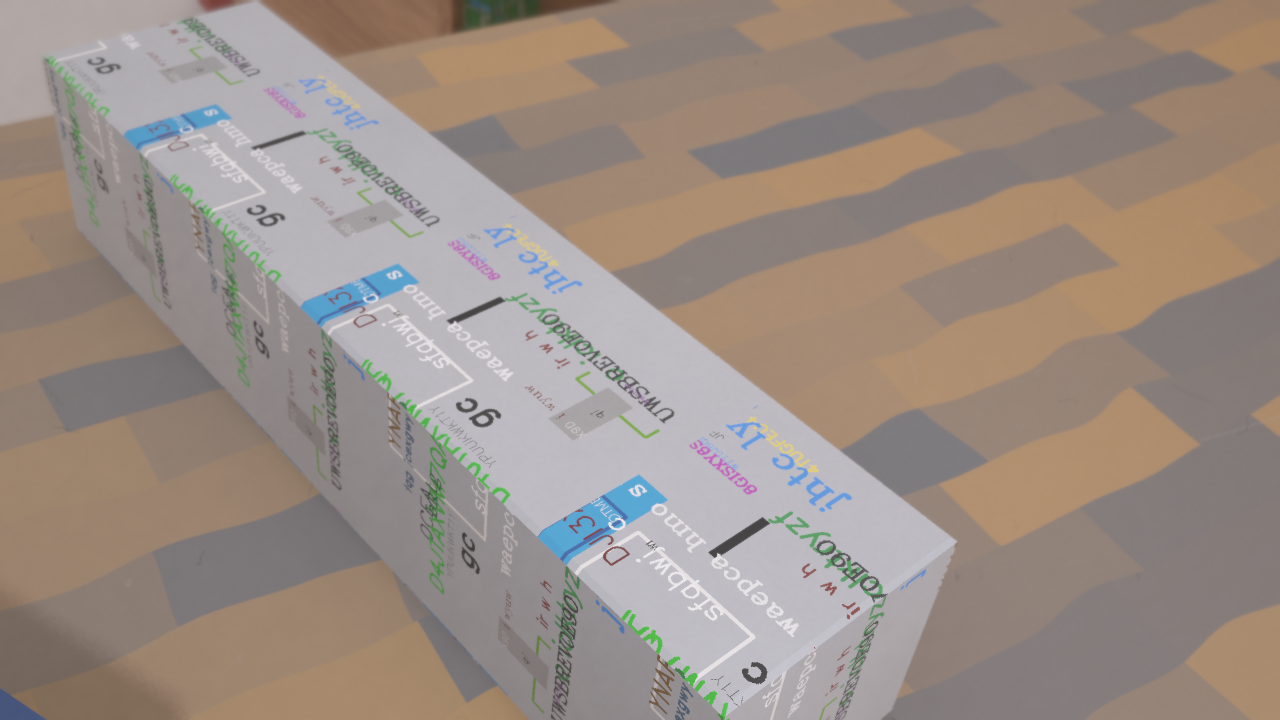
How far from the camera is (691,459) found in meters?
0.184

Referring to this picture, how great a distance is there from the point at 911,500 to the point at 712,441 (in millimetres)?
66

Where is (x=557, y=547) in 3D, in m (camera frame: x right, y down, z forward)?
(-0.010, 0.024, 0.170)

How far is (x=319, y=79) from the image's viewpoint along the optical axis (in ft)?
0.816

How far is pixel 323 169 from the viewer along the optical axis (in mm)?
227

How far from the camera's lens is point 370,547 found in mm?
218

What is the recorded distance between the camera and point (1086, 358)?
0.904 ft

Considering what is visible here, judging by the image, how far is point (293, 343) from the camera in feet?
0.682

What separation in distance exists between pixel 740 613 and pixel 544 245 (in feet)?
0.255

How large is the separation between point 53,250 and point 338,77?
0.070 m

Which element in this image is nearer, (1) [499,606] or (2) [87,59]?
(1) [499,606]

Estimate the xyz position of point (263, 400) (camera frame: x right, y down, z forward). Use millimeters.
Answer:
(-64, 7, 228)

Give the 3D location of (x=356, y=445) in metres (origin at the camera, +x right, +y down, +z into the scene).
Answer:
(-0.043, 0.013, 0.205)

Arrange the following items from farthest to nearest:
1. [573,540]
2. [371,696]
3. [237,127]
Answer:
[237,127], [371,696], [573,540]

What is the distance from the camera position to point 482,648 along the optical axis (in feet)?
0.651

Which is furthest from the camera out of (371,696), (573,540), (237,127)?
(237,127)

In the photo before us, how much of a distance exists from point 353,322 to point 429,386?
1.8 cm

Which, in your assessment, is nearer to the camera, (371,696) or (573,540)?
(573,540)

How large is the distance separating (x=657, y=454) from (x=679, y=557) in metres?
0.018

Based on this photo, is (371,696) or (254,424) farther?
(254,424)

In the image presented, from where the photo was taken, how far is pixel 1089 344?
279mm

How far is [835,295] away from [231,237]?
12.8 cm

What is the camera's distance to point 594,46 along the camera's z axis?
1.161 ft
